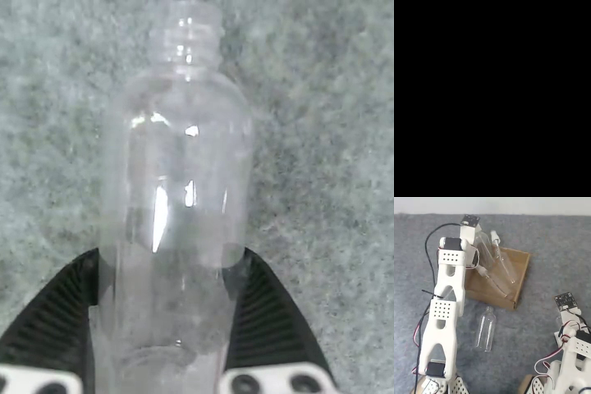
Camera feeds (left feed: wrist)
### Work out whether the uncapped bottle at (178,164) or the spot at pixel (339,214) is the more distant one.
the spot at pixel (339,214)

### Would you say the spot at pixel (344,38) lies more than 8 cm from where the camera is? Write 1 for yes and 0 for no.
1

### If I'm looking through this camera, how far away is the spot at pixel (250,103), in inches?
4.8 in

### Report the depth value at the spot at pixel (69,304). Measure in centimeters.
9.7 cm

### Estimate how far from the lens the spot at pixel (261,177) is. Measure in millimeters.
128 mm

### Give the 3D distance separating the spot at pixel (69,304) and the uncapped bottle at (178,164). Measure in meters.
0.050 m

